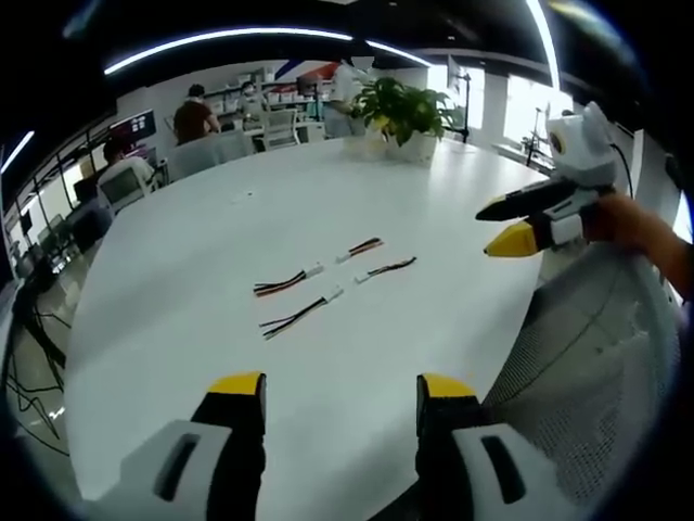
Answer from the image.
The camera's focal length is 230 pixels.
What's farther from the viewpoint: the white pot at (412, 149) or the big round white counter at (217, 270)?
The white pot.

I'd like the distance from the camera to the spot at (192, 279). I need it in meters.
0.282 m.

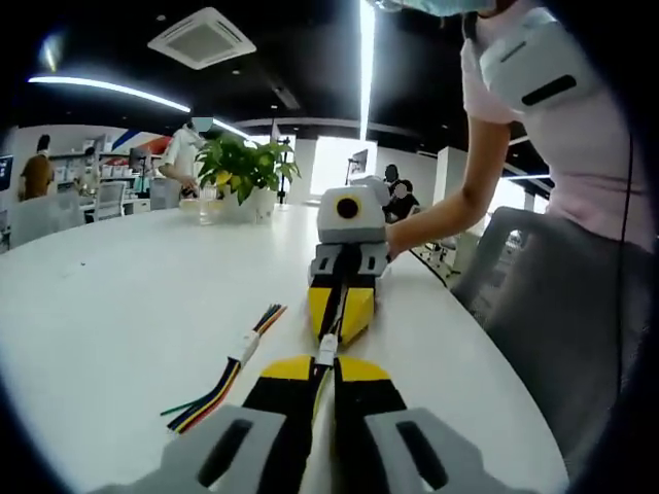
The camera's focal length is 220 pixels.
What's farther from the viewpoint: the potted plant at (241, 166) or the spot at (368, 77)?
The spot at (368, 77).

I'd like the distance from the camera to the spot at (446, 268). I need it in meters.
3.317 m.

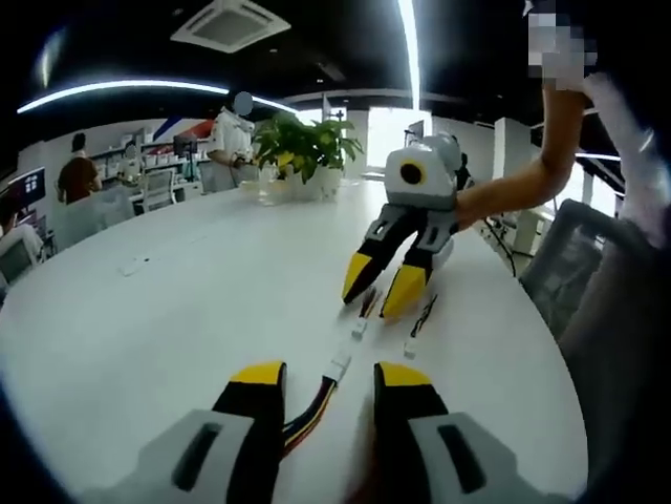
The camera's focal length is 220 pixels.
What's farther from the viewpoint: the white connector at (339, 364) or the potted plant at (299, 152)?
The potted plant.

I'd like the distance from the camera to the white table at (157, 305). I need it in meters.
0.185 m.

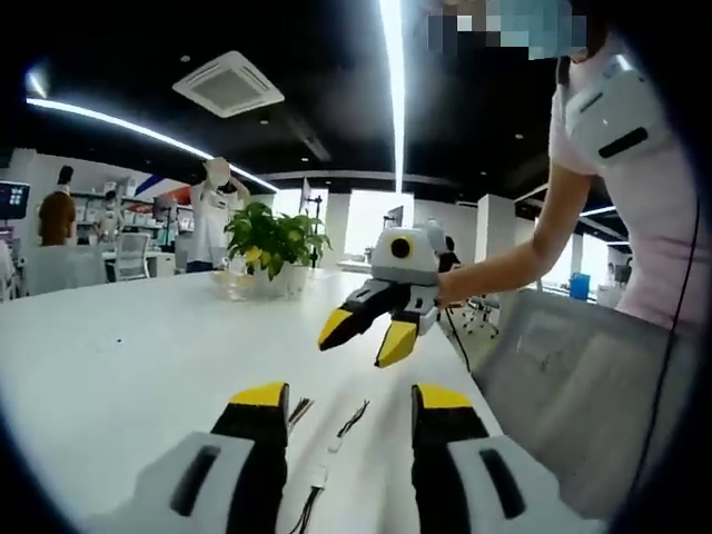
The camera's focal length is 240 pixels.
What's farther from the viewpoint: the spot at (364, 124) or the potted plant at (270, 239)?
The spot at (364, 124).

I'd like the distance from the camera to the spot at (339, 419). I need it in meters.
0.222 m.

